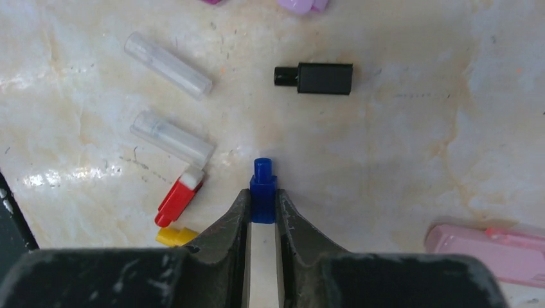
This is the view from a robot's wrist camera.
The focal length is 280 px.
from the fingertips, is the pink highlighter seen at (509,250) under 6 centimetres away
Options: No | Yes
No
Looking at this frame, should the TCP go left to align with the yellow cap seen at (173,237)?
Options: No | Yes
Yes
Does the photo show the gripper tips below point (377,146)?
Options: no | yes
yes
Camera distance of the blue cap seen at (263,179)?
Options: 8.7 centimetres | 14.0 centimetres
14.0 centimetres
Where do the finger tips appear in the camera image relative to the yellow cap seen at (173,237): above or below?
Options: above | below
above
